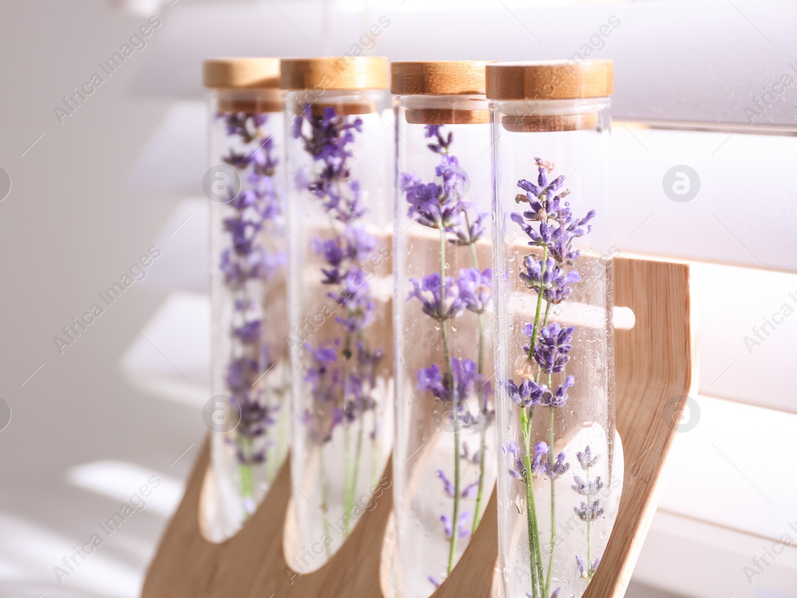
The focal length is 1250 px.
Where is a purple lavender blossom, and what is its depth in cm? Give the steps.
Location: (548, 346)
Endpoints: (545, 162), (552, 596)
Size in the image = √((552 − 545)² + (596 − 162)²) = 434 px
Physical size ≈ 10.2 cm
Distance from the camera = focal length × physical size / size in the image = 1250 × 10.2 / 434 = 29.4 cm
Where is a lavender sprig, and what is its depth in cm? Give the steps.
Location: (451, 306)
Endpoints: (440, 125), (451, 570)
Size in the image = √((451 − 440)² + (570 − 125)²) = 445 px
Physical size ≈ 11.5 cm
Distance from the camera = focal length × physical size / size in the image = 1250 × 11.5 / 445 = 32.3 cm
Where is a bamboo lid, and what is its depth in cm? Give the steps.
Location: (550, 80)
Endpoints: (487, 82), (613, 77)
Size in the image = √((613 − 487)² + (82 − 77)²) = 126 px
Physical size ≈ 2.8 cm
Distance from the camera = focal length × physical size / size in the image = 1250 × 2.8 / 126 = 27.8 cm
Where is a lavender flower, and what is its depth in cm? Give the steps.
Location: (246, 278)
Endpoints: (249, 513), (252, 115)
Size in the image = √((252 − 249)² + (513 − 115)²) = 398 px
Physical size ≈ 12.5 cm
Distance from the camera = focal length × physical size / size in the image = 1250 × 12.5 / 398 = 39.3 cm
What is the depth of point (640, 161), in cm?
35.8
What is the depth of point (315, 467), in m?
0.367
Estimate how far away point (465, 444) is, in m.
0.330
